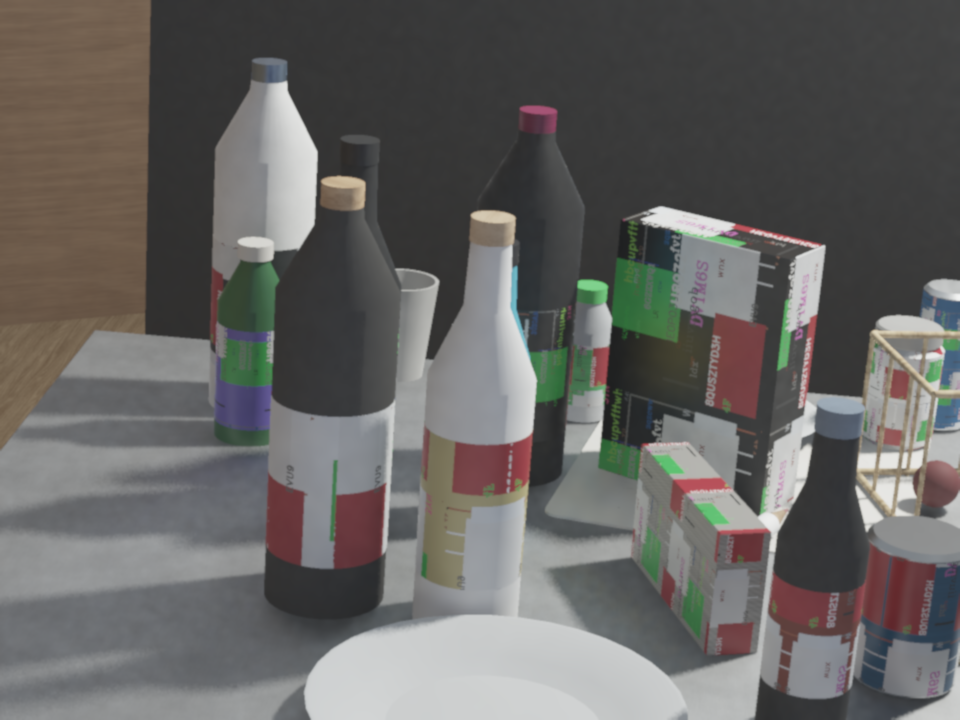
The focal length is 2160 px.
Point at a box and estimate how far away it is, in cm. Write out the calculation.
Pixel: (711, 349)
Edges: (609, 349), (808, 373)
Span in the image = √((808 − 609)² + (373 − 349)²) = 200 px
True span ≈ 16.7 cm
Depth = focal length × true span / span in the image = 2160 × 16.7 / 200 = 180.4 cm
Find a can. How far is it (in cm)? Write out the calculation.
Pixel: (910, 609)
Edges: (902, 699), (921, 516)
Span in the image = √((921 − 902)² + (699 − 516)²) = 184 px
True span ≈ 12.7 cm
Depth = focal length × true span / span in the image = 2160 × 12.7 / 184 = 149.1 cm
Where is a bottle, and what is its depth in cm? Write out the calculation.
Pixel: (332, 416)
Edges: (321, 618), (343, 177)
Span in the image = √((343 − 321)² + (618 − 177)²) = 442 px
True span ≈ 31.6 cm
Depth = focal length × true span / span in the image = 2160 × 31.6 / 442 = 154.4 cm
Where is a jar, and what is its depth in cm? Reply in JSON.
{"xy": [901, 382], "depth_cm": 191.4}
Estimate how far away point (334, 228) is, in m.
1.479
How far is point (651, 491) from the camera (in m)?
1.635
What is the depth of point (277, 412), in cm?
151.6
